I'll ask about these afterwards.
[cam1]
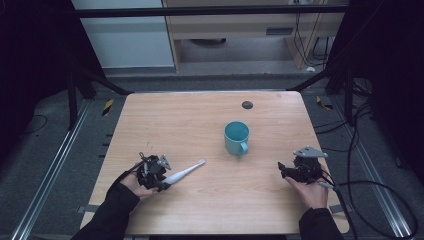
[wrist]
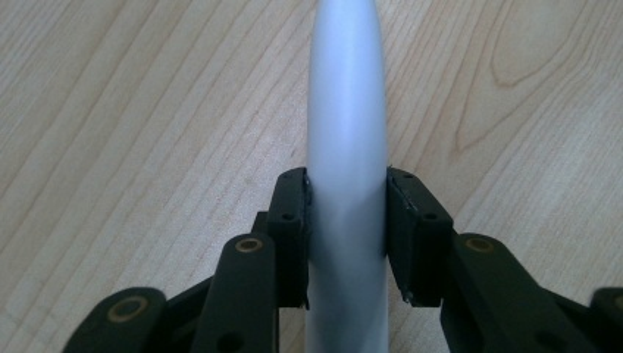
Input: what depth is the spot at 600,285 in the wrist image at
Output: 10.7 cm.
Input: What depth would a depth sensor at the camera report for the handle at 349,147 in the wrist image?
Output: 8.4 cm.
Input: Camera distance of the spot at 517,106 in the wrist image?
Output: 11.0 cm.
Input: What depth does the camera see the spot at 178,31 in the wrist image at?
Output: 11.4 cm.
